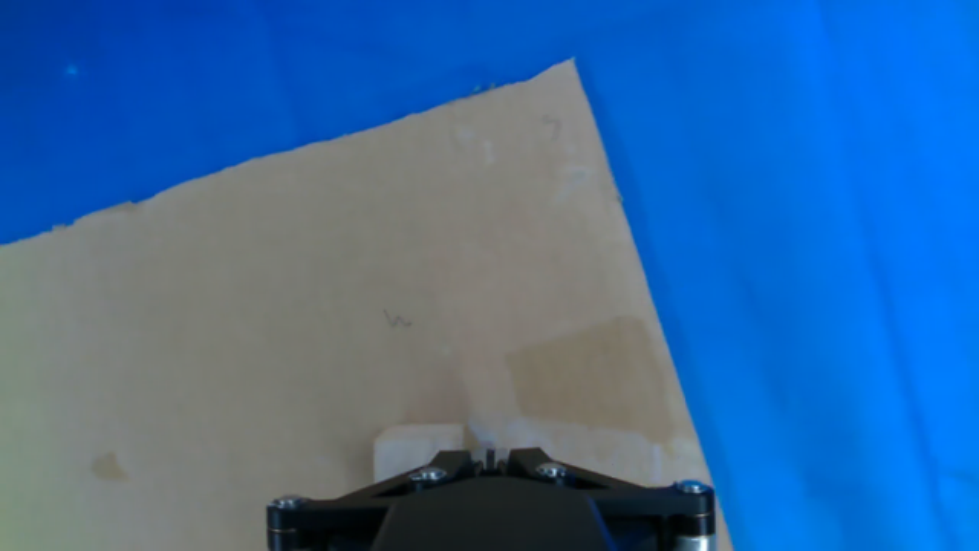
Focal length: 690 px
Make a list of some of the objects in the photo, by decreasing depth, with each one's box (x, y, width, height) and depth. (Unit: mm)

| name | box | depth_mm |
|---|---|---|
| brown cardboard sheet | [0, 63, 708, 488] | 296 |
| blue plastic tarp | [0, 0, 979, 551] | 289 |

